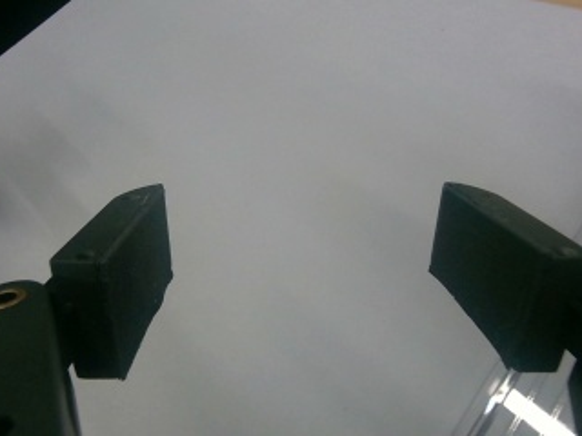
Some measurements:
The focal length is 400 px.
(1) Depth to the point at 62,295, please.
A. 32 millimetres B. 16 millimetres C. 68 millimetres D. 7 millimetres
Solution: C
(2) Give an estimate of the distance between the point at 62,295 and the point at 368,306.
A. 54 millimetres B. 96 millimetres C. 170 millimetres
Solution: C
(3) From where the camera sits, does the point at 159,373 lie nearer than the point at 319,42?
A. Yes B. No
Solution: A
